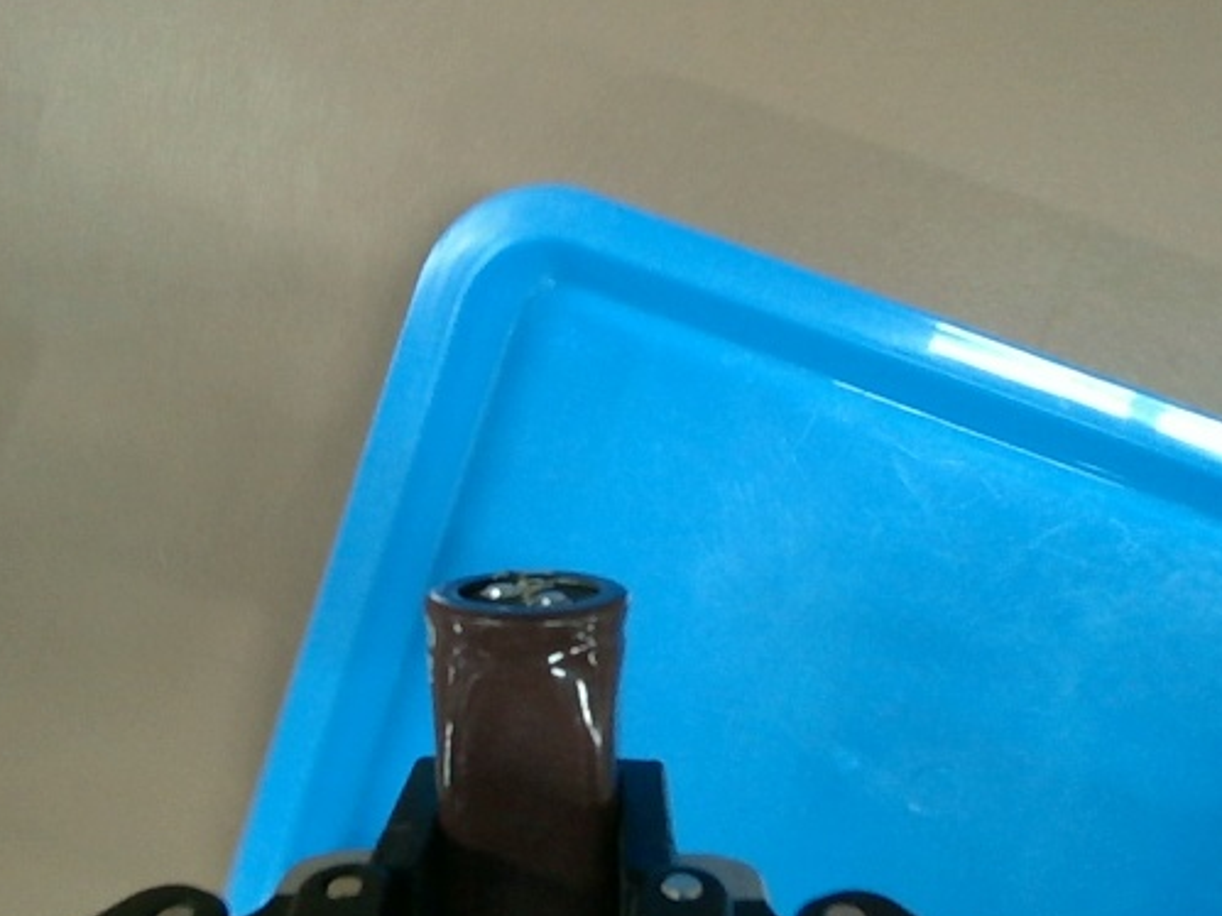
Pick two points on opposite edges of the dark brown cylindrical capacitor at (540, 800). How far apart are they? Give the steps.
Physical size ≈ 2.5 cm
Edge pixels: (439, 800), (618, 800)
Size in the image = 618 - 439 = 179 px
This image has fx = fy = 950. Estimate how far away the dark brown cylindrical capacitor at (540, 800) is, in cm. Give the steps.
Depth = focal length × physical size / size in the image = 950 × 2.5 / 179 = 13.3 cm
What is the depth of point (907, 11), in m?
0.27
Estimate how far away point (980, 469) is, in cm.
27.9
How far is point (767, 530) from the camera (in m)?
0.29
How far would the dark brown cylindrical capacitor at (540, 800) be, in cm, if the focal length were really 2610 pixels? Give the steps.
Depth = focal length × physical size / size in the image = 2610 × 2.5 / 179 = 36.5 cm
